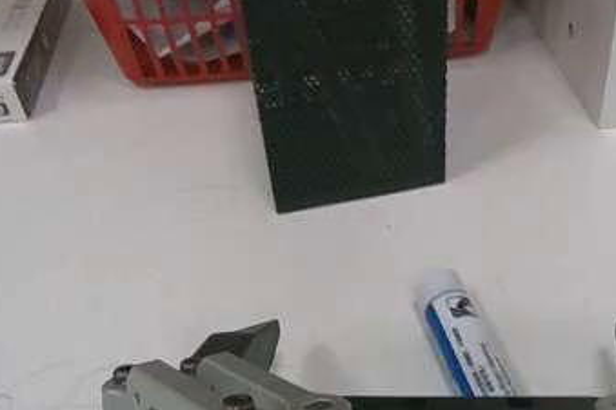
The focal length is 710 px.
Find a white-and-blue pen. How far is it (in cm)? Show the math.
Pixel: (466, 340)
Edges: (435, 352), (493, 326)
Apparent size = √((493 - 435)² + (352 - 326)²) = 64 px
Physical size ≈ 2.0 cm
Distance from the camera = focal length × physical size / apparent size = 710 × 2.0 / 64 = 22.2 cm
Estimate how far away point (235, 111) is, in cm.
34.6
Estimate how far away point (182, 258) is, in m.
0.266
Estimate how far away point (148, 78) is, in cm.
35.8
